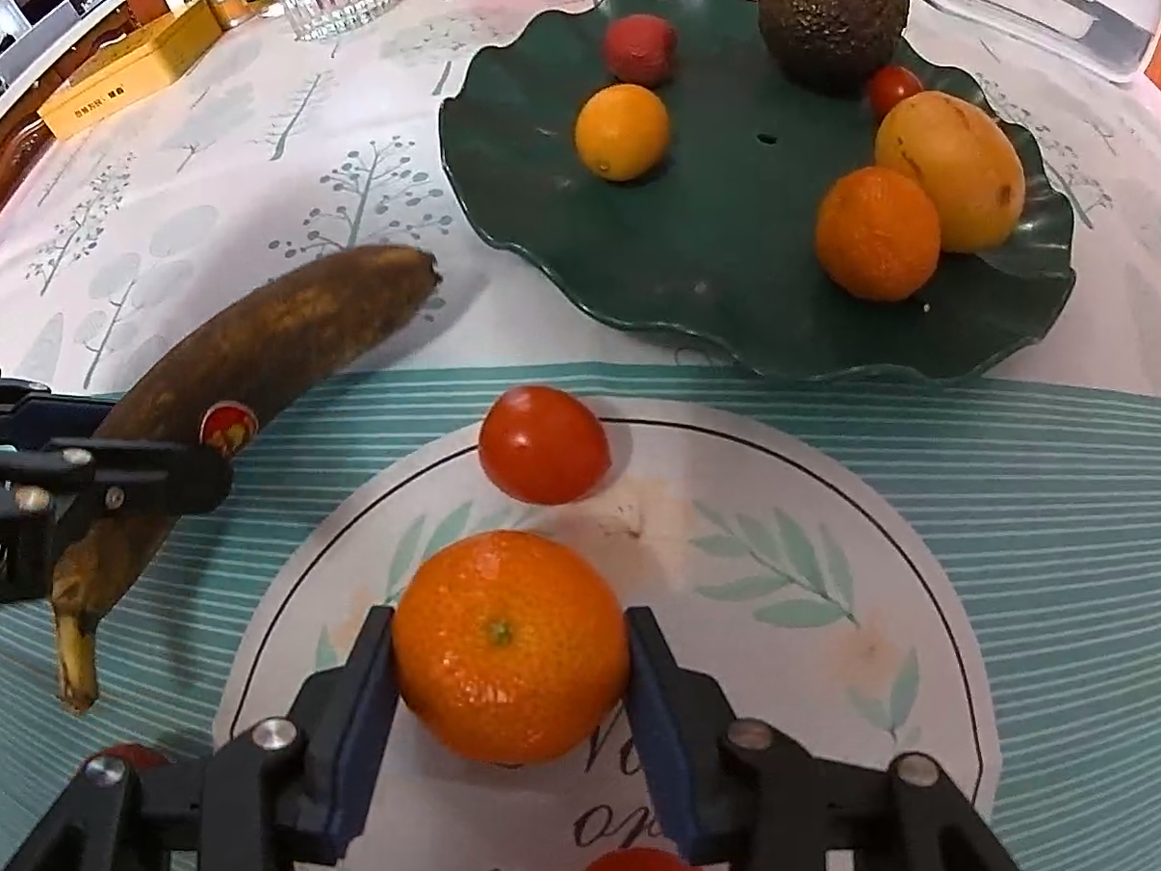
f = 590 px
1. As the camera sees it, on which side, right or left, is the cherry tomato near <542, 441> free to be touched without a sideways swipe also catching the avocado?
Left.
2. Would it be a mistake to say the large orange near <509, 632> is farther from the camera than the brown overripe banana?
Yes.
3. Which side of the cherry tomato near <542, 441>, left or right from the camera's view, can a gripper come in from sideways with no risk of bumping the brown overripe banana?
Right.
4. In a horizontally mirrored copy of this shot, the brown overripe banana sits on which side of the large orange near <509, 632>, right or left?
Right.
5. If the image were displayed upside down on a monitor, which of the brown overripe banana or the avocado would a viewer see further down the screen?
The avocado.
6. If a caption for this image read 'the large orange near <509, 632> is on the right, the avocado is on the left', would the caption contain an error?
Yes.
